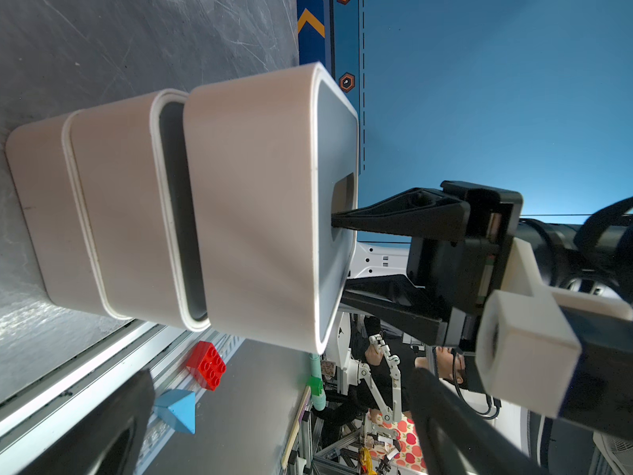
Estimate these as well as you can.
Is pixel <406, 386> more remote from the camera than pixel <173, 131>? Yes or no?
Yes
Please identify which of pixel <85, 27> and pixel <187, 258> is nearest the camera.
Pixel <187, 258>
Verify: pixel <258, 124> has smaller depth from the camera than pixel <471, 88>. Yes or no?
Yes
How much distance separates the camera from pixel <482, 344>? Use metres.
Approx. 0.128m
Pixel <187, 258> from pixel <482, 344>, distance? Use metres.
Approx. 0.145m
